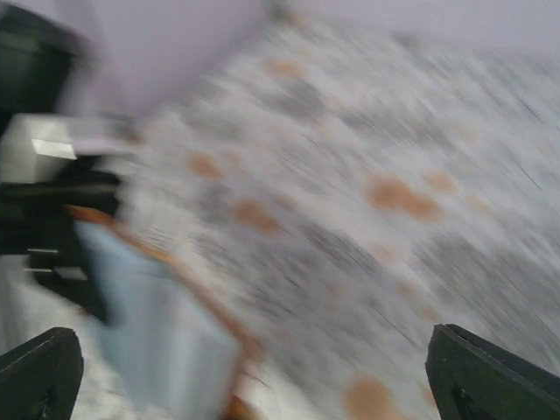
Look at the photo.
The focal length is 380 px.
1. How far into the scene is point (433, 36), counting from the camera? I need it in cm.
approx. 57.9 centimeters
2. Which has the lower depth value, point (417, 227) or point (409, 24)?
point (417, 227)
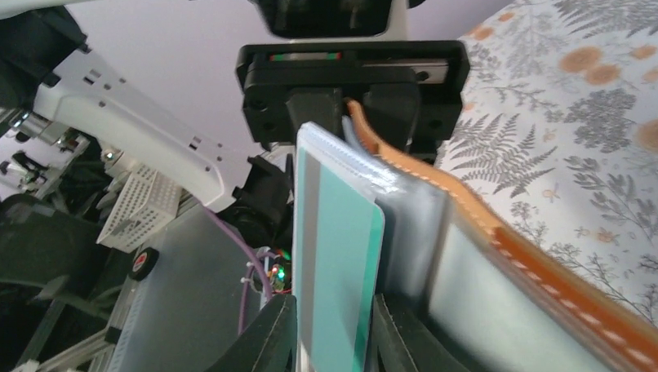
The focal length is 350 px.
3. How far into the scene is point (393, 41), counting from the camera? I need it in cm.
approx. 14.7 centimeters
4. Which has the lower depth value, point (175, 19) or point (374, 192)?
point (374, 192)
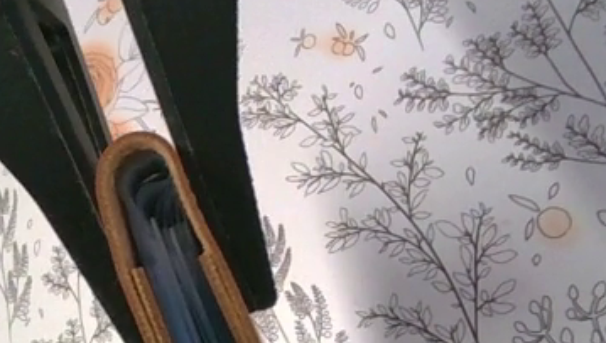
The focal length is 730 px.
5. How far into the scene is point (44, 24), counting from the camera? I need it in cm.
approx. 10.9 centimeters
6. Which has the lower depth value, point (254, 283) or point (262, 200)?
point (254, 283)
